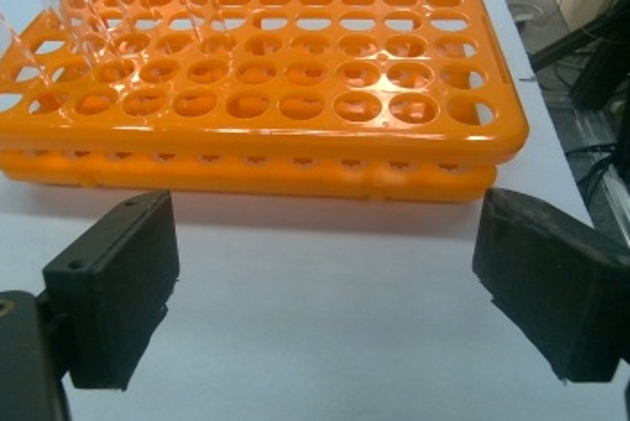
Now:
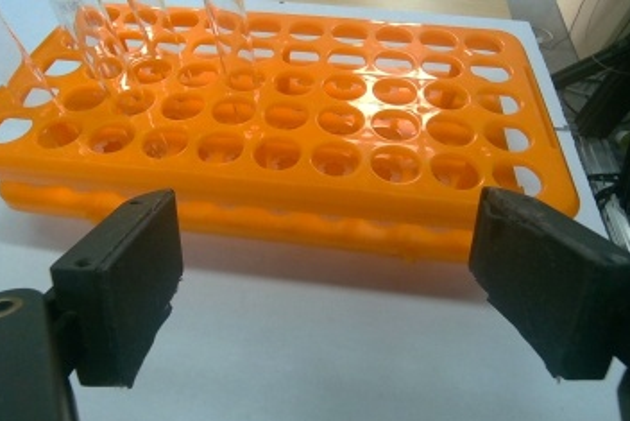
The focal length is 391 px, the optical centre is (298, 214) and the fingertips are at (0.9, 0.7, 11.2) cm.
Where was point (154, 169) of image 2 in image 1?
[135, 126]
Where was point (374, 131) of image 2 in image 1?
[339, 80]
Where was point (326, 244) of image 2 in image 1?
[301, 190]
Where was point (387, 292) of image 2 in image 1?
[362, 232]
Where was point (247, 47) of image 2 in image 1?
[219, 18]
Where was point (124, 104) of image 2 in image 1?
[106, 74]
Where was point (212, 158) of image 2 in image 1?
[187, 112]
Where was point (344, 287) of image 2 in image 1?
[321, 229]
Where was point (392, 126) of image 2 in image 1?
[356, 75]
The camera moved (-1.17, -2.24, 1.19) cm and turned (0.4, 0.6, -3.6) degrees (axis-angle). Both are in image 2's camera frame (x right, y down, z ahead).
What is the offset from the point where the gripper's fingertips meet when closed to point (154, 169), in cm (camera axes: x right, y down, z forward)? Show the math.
Same point in image 1: (135, 126)
Lens distortion: small
Without the rotation = (135, 126) rotated by (-0.4, -0.6, 3.6) degrees = (136, 118)
Parallax in y = 118 - 169 = -51 px
Pixels from centre = 118 - 214 = -96 px
Depth = (focal length × move down - pixels from centre × move ahead) / parallax = (391 × (-2.24) - (-96) × 1.19) / (-51) = (-875.84 - (-114.24)) / (-51) = -761.6 / (-51) = 14.9 cm
Right of the camera = (x - centre x) × depth / focal length = (154 - 298) × 14.9 / 391 = -5.5 cm
Down from the camera = (y - centre y) × depth / focal length = (169 - 214) × 14.9 / 391 = -1.7 cm
From the fingertips = (right, down, depth) - fingertips = (-5.5, -1.7, 14.9) - (0.9, 0.7, 11.2) = (-6.4, -2.4, 3.7) cm
Would closing now pinch that exact spot? no
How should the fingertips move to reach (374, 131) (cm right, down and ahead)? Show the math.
Same point in image 1: (339, 80)
Lens distortion: small
Without the rotation = (339, 80) rotated by (-0.4, -0.6, 3.6) degrees = (343, 86)
Parallax in y = 86 - 131 = -45 px
Pixels from centre = 86 - 214 = -128 px
Depth = (focal length × move down - pixels from centre × move ahead) / parallax = (391 × (-2.24) - (-128) × 1.19) / (-45) = (-875.84 - (-152.32)) / (-45) = -723.52 / (-45) = 16.1 cm
Right of the camera = (x - centre x) × depth / focal length = (374 - 298) × 16.1 / 391 = 3.1 cm
Down from the camera = (y - centre y) × depth / focal length = (131 - 214) × 16.1 / 391 = -3.4 cm
From the fingertips = (right, down, depth) - fingertips = (3.1, -3.4, 16.1) - (0.9, 0.7, 11.2) = (2.2, -4.1, 4.9) cm
Would closing now pinch that exact spot? no
